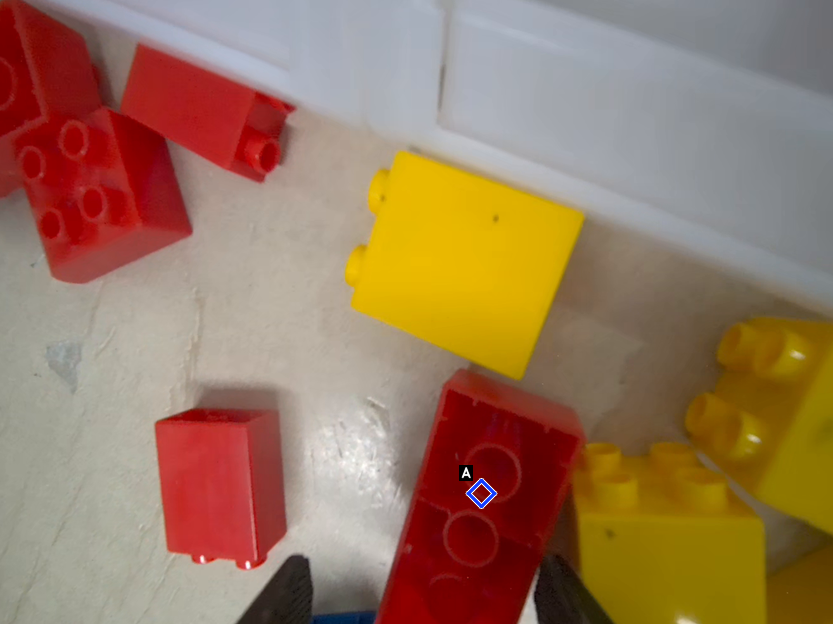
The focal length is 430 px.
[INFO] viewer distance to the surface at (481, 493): 97 millimeters
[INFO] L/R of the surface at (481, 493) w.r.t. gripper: right
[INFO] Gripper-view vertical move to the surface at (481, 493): up
